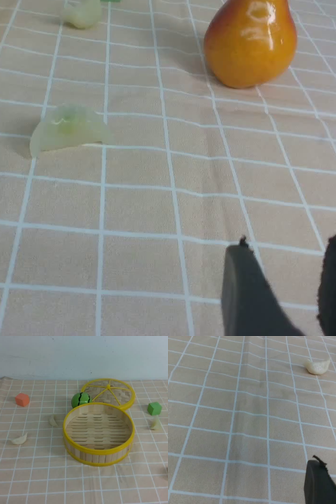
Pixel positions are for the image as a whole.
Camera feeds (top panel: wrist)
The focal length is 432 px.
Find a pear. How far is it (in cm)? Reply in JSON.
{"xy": [249, 38], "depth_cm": 37.5}
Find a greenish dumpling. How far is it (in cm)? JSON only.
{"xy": [69, 128], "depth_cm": 30.8}
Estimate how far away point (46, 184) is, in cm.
28.7
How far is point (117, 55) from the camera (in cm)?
42.5
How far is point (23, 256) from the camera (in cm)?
24.4
